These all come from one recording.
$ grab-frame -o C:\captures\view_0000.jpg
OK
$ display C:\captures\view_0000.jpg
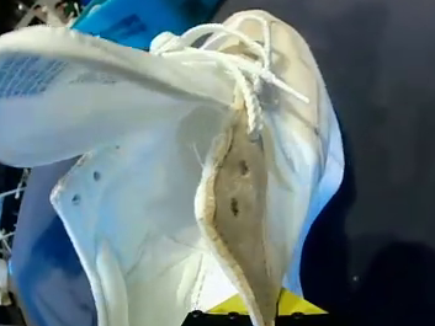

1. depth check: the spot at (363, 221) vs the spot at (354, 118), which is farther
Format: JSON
{"estimate": "spot at (354, 118)"}
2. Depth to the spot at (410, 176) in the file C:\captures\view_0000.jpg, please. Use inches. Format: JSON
{"estimate_in": 6.4}
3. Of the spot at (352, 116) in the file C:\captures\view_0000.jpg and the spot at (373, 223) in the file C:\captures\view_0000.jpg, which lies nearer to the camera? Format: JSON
{"estimate": "spot at (373, 223) in the file C:\\captures\\view_0000.jpg"}
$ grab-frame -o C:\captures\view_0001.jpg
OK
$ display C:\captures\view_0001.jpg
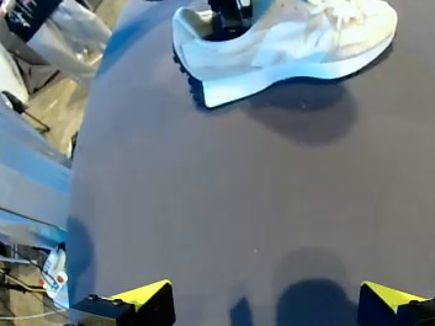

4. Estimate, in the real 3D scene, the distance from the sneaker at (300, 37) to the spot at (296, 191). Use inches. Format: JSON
{"estimate_in": 6.4}
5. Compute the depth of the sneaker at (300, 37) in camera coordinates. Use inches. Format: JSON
{"estimate_in": 9.5}
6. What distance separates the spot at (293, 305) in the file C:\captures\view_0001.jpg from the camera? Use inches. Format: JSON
{"estimate_in": 8.1}
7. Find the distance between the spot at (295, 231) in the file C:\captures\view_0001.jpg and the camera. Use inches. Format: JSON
{"estimate_in": 9.2}
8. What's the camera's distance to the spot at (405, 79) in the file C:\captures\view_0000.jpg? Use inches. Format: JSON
{"estimate_in": 7.5}
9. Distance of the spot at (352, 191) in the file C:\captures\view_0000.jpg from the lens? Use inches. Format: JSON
{"estimate_in": 7.2}
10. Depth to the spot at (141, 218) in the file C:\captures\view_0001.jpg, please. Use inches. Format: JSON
{"estimate_in": 11.7}
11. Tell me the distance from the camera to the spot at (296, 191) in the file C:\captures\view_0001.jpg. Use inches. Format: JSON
{"estimate_in": 9.8}
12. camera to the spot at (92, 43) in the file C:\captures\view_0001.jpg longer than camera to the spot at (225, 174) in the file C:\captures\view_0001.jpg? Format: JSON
{"estimate": true}
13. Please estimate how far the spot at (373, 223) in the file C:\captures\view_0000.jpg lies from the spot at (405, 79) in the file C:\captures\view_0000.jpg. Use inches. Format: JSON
{"estimate_in": 5.7}
